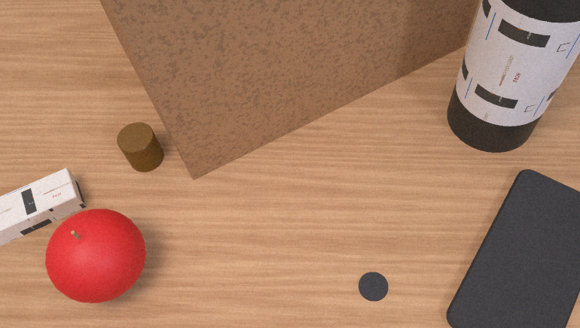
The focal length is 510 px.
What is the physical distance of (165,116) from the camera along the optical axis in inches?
14.44

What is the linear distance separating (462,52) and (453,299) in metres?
0.256

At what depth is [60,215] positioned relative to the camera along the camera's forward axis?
0.431 metres

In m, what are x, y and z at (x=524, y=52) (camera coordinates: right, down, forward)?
(0.158, -0.075, 0.338)

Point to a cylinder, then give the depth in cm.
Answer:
[140, 147], 42.7 cm

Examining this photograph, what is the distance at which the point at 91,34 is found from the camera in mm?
551

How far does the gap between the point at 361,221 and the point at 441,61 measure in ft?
0.636

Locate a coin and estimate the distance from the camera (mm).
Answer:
(373,287), 383 mm

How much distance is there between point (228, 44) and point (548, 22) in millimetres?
206

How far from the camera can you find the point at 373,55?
43.9 cm

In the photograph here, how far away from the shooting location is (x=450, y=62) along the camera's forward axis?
0.497m

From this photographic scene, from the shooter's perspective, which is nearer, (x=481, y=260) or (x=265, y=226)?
(x=481, y=260)

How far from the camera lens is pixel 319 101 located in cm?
45.2

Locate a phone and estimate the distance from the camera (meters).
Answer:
[529, 264], 0.377 meters

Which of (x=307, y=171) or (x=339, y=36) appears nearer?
(x=339, y=36)

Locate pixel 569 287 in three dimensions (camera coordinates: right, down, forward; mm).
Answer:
(204, 90, 366)

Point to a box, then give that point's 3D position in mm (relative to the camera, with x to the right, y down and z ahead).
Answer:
(29, 208), at (-213, 37, 418)

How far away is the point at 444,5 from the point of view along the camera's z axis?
0.436m

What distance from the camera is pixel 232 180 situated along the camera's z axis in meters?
0.443

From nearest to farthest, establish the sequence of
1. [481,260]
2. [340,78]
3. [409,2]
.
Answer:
[481,260], [409,2], [340,78]

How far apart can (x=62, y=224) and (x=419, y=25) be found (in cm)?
33.0
